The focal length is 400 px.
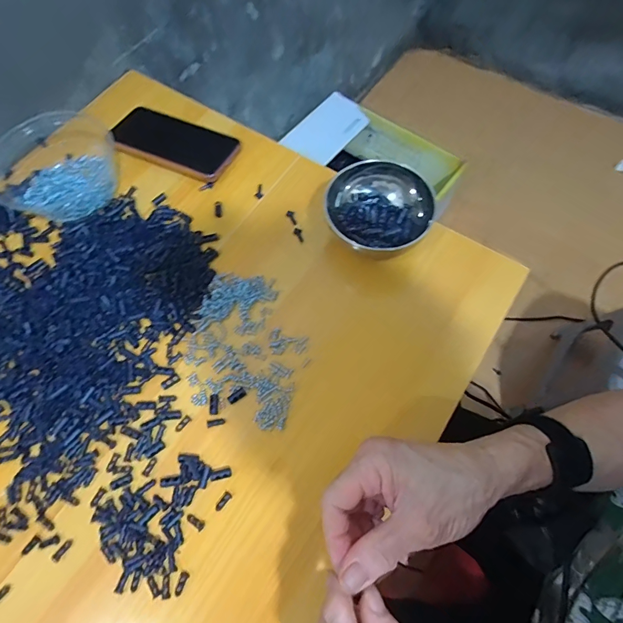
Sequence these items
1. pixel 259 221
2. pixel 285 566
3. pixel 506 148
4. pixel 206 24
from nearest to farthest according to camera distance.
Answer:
pixel 285 566
pixel 259 221
pixel 206 24
pixel 506 148

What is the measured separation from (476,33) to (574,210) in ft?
2.19

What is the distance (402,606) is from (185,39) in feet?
2.78

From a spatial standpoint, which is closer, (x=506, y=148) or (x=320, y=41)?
(x=320, y=41)

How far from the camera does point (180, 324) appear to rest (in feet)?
1.34

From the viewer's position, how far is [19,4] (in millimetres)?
452

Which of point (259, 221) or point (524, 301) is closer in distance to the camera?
point (259, 221)

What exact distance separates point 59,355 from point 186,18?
21.54 inches

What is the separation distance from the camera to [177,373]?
0.39 meters

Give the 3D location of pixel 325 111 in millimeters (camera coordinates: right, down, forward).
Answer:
(34, -477, 950)

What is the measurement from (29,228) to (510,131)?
128.2cm

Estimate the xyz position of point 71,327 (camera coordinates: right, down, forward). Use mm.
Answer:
(-241, 16, 399)

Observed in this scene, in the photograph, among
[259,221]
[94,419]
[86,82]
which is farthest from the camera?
[86,82]

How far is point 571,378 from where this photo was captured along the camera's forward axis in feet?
2.78

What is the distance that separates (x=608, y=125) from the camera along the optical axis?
3.611 ft

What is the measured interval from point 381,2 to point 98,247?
1063 millimetres

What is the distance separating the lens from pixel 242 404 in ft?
1.23

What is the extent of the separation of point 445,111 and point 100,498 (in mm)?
1414

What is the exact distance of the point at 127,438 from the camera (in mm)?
367

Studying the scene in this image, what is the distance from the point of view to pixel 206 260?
436 millimetres

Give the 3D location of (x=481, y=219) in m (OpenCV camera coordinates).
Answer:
(0.506, -0.274, 1.185)

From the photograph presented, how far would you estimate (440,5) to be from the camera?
127.0 cm

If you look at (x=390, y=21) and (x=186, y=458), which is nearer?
(x=186, y=458)
